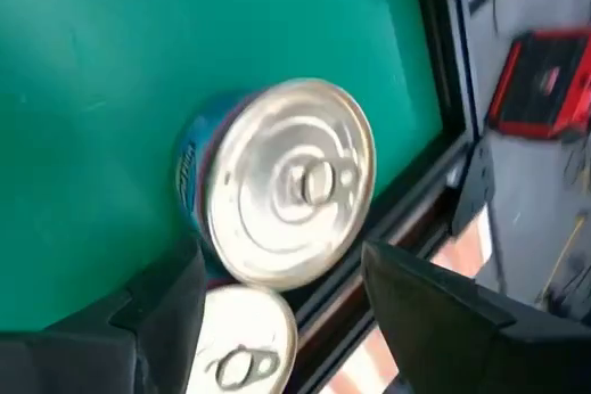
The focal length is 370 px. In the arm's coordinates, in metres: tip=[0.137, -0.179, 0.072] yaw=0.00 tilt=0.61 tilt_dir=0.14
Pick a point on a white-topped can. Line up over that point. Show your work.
White-topped can: pixel (246, 349)
Going straight down, the gripper lands at: (231, 216)
Offset right in the picture ≈ 0.007 m
Offset up in the picture ≈ -0.062 m
Picture right, in the arm's axes = (cos(yaw), sin(yaw)) = (cos(0.00), sin(0.00)) = (1.000, 0.000)
Picture up, in the arm's axes = (-sin(yaw), cos(yaw)) = (0.000, 1.000)
Move = offset right × picture right + offset up × picture up = 0.007 × (1.000, 0.000) + (-0.062) × (0.000, 1.000) = (0.007, -0.062) m
New position = tip + move = (0.137, -0.179) + (0.007, -0.062) = (0.144, -0.241) m
Distance to move = √(0.007² + (-0.062)²) = 0.062 m
Lined up before moving (within 0.02 m)? 0.062 ≥ 0.02, so no
